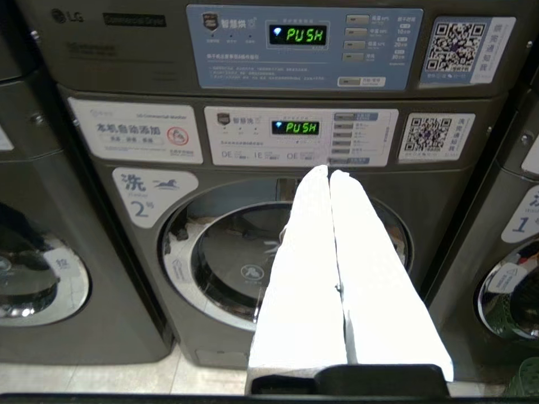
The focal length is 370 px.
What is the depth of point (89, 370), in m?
1.196
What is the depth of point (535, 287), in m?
0.808
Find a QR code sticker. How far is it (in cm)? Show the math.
Location: (458, 37)
Edge pixels: (455, 72), (456, 22)
Span in pixels = √((456 − 455)² + (72 − 22)²) = 50 px
True span ≈ 6.3 cm
Depth = focal length × true span / span in pixels = 370 × 6.3 / 50 = 46.6 cm
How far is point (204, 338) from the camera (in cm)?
103.6
